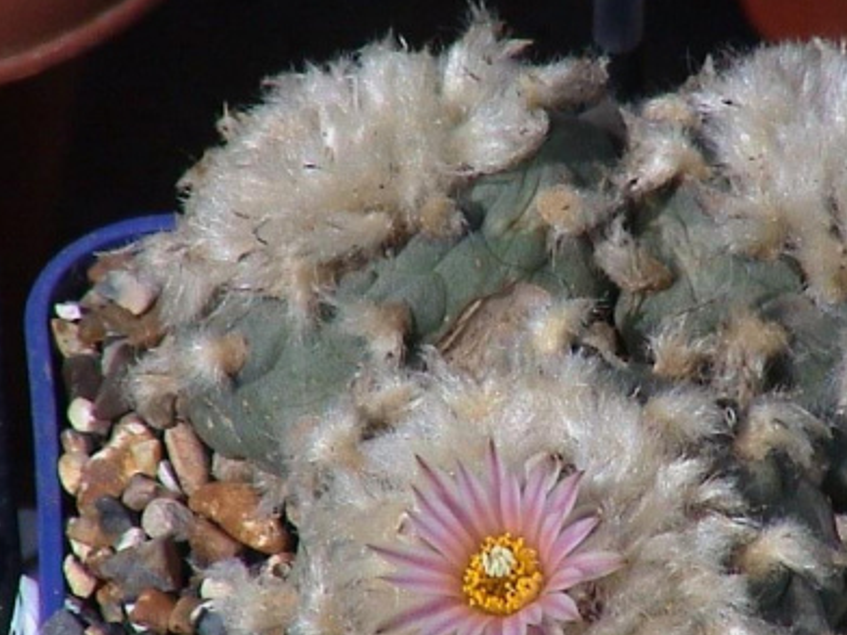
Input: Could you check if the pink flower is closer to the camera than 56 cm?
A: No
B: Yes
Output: B
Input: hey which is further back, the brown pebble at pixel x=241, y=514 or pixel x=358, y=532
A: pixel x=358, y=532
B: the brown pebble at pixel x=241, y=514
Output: B
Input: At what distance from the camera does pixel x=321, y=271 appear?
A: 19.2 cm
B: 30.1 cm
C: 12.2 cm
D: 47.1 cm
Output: B
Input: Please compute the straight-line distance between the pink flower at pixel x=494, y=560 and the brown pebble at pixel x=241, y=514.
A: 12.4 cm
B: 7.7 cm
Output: B
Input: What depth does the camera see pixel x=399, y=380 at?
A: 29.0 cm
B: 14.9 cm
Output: A
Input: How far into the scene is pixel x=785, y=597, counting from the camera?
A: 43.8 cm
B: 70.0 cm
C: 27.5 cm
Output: C
